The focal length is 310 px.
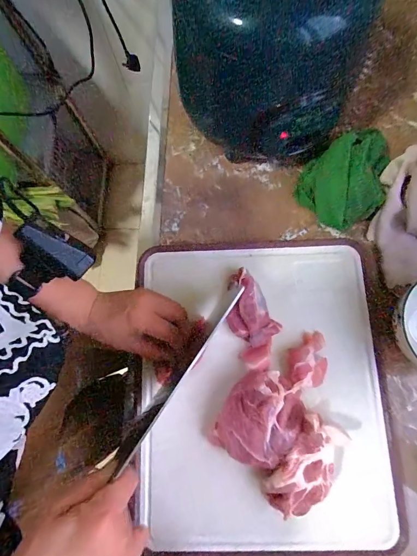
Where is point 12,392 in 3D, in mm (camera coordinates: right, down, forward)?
(-158, 92, 250)

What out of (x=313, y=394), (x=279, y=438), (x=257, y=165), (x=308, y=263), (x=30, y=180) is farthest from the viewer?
(x=30, y=180)

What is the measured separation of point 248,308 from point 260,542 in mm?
257

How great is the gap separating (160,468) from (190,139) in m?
0.45

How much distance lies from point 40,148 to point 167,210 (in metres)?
0.57

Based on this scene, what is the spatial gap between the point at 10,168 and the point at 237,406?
823 mm

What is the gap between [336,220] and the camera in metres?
0.43

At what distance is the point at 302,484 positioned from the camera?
0.32 metres

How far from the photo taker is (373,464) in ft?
1.17

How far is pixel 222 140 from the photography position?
46.2cm

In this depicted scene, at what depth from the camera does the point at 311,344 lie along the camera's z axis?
37.5cm

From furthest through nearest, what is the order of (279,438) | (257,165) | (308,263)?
(257,165) → (308,263) → (279,438)

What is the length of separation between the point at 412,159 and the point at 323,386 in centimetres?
30.4

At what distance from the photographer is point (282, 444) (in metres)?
0.33

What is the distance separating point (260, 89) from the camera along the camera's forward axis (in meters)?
0.41

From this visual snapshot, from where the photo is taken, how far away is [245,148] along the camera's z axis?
17.94 inches

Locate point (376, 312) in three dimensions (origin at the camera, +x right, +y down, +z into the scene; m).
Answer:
(0.217, 0.044, 0.401)

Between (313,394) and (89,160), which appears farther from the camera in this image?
(89,160)

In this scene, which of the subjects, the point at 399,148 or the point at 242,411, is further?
the point at 399,148

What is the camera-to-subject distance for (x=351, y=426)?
364mm

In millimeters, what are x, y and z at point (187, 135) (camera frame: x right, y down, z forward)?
(-32, -218, 476)

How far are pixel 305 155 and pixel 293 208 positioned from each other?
0.08 metres
